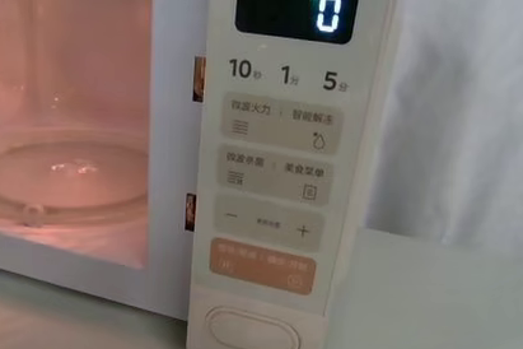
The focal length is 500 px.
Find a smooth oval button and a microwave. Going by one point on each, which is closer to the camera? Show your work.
Smooth oval button: at (258, 335), depth ≈ 29.1 cm
Microwave: at (18, 68), depth ≈ 56.2 cm
Comparison: 29.1 < 56.2
Answer: smooth oval button
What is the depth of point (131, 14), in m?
0.54
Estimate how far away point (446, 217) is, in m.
0.59
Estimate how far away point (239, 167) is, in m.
0.25
